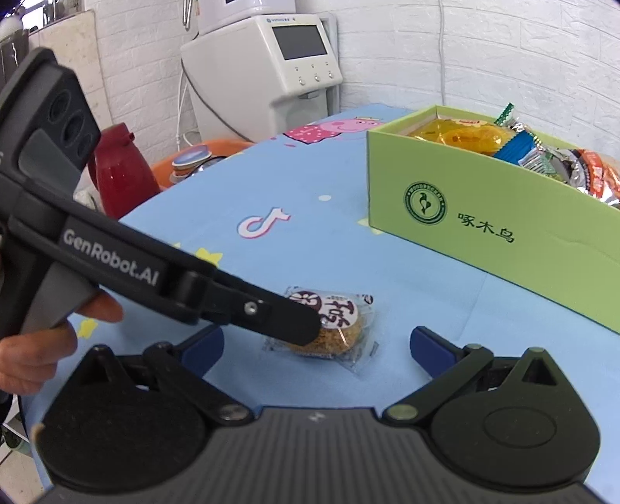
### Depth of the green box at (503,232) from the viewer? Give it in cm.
About 17.7 cm.

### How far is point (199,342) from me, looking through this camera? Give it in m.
About 0.101 m.

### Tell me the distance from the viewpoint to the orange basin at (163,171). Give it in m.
About 0.694 m.

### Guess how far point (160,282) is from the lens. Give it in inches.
About 2.8 in.

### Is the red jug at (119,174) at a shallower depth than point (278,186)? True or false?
False.

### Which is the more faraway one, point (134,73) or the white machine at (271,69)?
Point (134,73).

